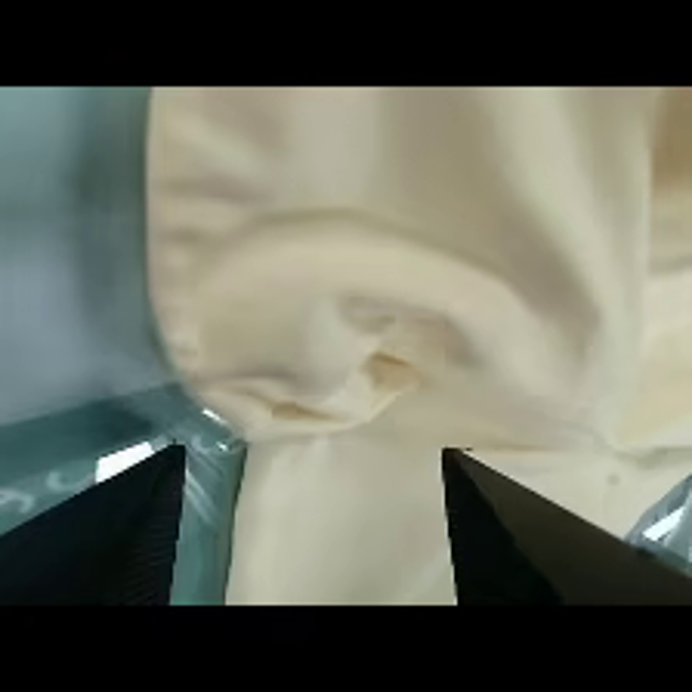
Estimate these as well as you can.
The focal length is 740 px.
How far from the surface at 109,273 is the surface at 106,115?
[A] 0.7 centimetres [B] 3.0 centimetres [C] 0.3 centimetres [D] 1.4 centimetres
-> B
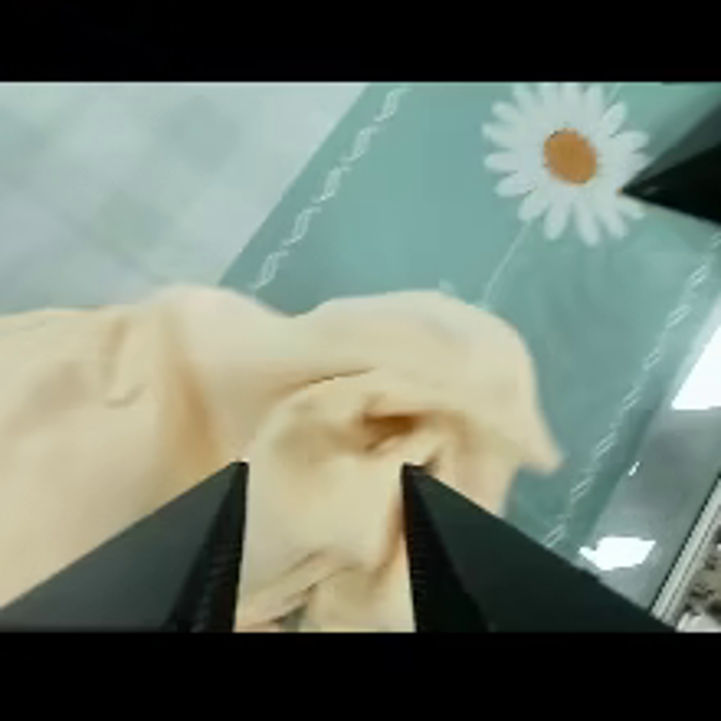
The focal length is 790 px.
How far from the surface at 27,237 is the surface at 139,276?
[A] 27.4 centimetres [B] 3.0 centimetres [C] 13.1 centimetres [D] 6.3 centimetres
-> D
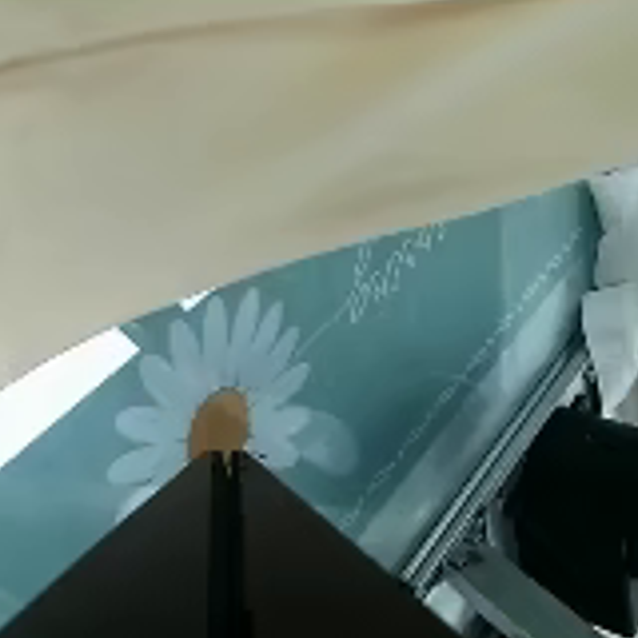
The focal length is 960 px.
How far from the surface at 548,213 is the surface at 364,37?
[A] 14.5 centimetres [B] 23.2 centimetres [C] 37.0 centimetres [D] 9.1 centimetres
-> B
